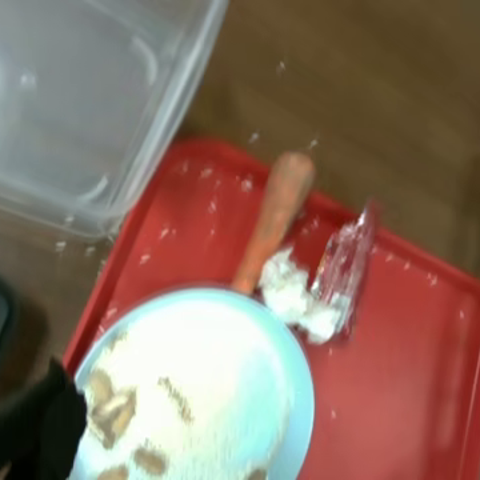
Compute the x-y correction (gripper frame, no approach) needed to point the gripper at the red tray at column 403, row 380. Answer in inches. Shift 4.3 in right and 9.2 in down.
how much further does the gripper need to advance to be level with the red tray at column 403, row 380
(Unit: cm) 24.7 cm along the approach axis.
